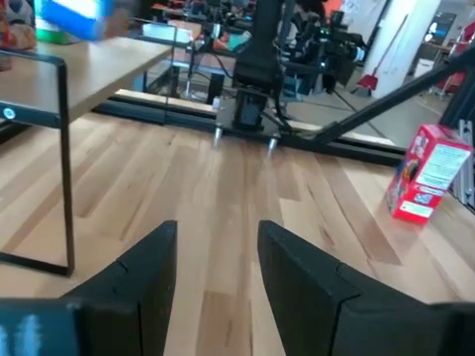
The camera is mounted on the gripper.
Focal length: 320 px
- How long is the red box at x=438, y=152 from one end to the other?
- Roughly 5.2 inches.
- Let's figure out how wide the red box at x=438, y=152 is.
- Roughly 2.7 inches.
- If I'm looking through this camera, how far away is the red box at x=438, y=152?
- Roughly 15.7 inches.
